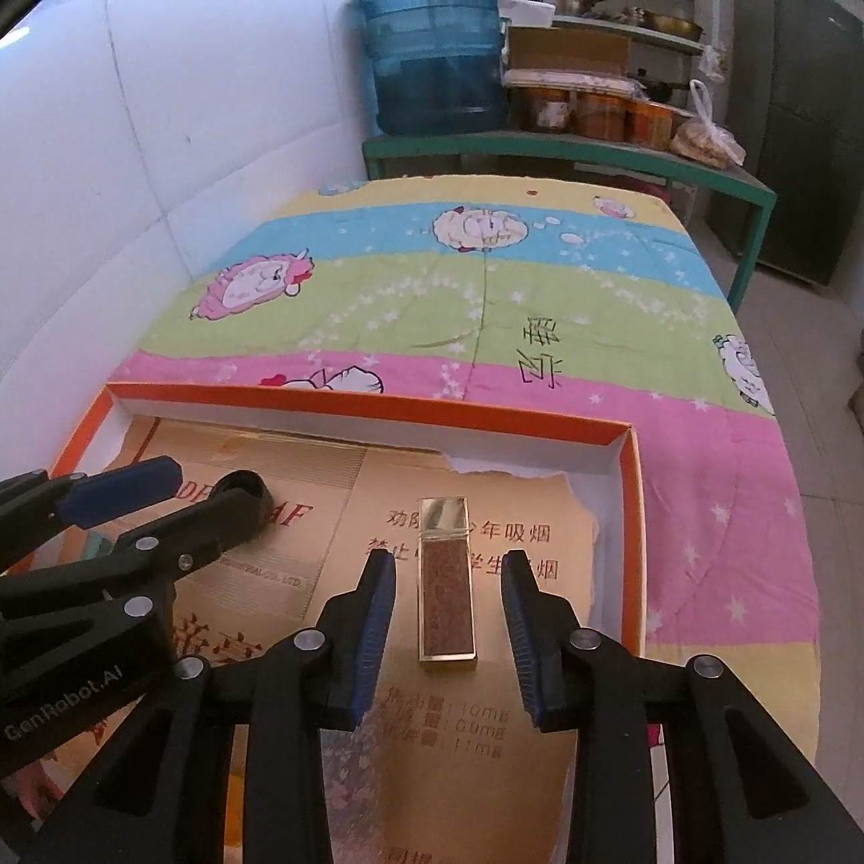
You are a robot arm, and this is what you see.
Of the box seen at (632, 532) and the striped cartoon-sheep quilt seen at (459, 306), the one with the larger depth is the striped cartoon-sheep quilt.
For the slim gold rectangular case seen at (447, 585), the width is 1.7 centimetres.
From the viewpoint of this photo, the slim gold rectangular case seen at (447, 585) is 12.6 centimetres away.
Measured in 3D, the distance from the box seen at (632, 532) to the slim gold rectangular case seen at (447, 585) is 6.4 centimetres.
